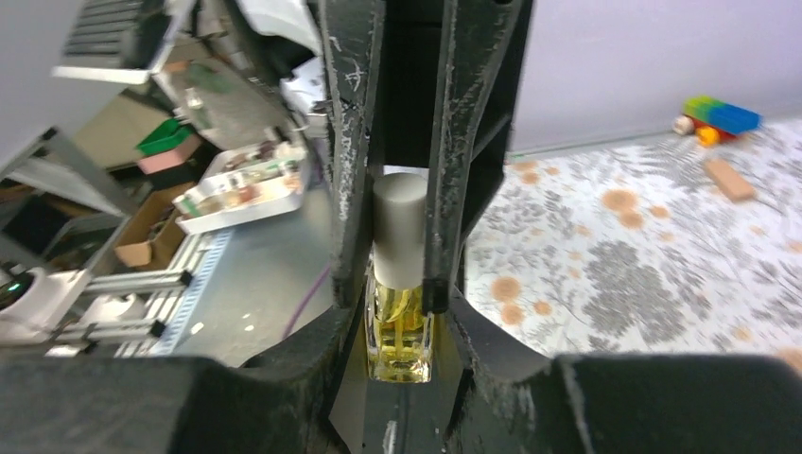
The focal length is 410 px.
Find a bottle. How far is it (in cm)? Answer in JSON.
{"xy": [399, 326], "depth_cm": 11.6}
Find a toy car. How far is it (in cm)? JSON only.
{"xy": [720, 122], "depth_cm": 58.5}
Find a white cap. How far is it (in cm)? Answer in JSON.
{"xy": [399, 188], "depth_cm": 10.6}
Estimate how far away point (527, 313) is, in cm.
52.4
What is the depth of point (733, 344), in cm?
42.9
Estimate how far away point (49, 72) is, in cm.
181.5
